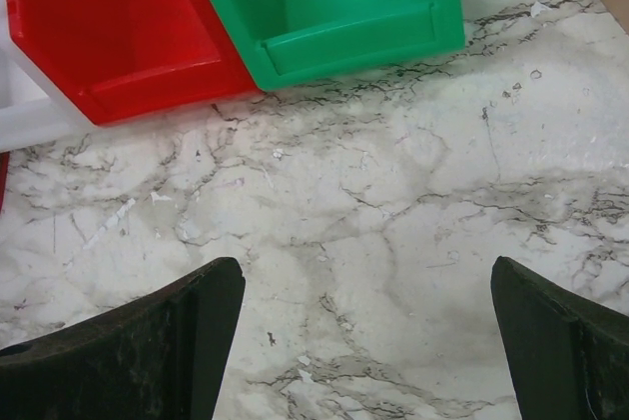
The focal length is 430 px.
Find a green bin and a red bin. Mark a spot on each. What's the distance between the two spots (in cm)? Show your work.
Green bin: pixel (297, 35), depth: about 22.8 cm
Red bin: pixel (120, 32), depth: about 30.1 cm
Gap across the image: about 14.2 cm
Depth gap = 30.1 - 22.8 = 7.3 cm
Straight-line distance = sqrt(gap across the image^2 + depth gap^2) = sqrt(14.2^2 + 7.3^2) = 16.0 cm
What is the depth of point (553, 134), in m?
0.242
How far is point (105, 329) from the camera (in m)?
0.084
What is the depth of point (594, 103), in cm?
23.7
